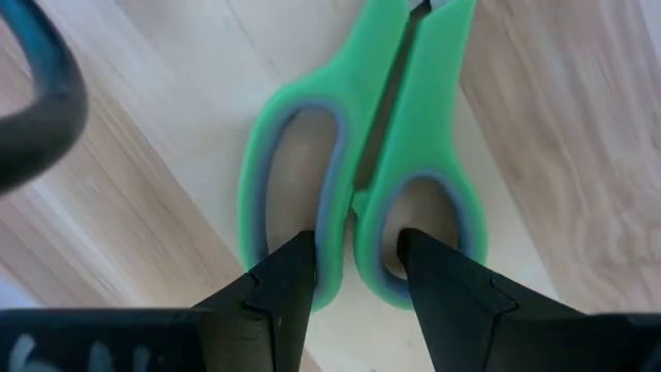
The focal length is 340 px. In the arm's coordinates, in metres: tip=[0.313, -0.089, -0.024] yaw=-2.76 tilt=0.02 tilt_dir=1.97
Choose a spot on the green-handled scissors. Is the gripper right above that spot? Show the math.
Green-handled scissors: pixel (418, 36)
Spot straight below the gripper: (363, 248)
Gap right in the image ≈ 0.009 m
Gap up in the image ≈ 0.062 m
Image right, in the arm's axes = (cos(yaw), sin(yaw)) = (cos(-2.76), sin(-2.76)) = (-0.928, -0.372)
Image up, in the arm's axes = (-sin(yaw), cos(yaw)) = (0.372, -0.928)
Move = gap right × image right + gap up × image up = 0.009 × (-0.928, -0.372) + 0.062 × (0.372, -0.928) = (0.015, -0.061) m
Goal = tip + move = (0.313, -0.089) + (0.015, -0.061) = (0.328, -0.150) m
Length of the move = √(0.015² + (-0.061)²) = 0.063 m
Lined up (within 0.02 m)? 0.063 ≥ 0.02, so no
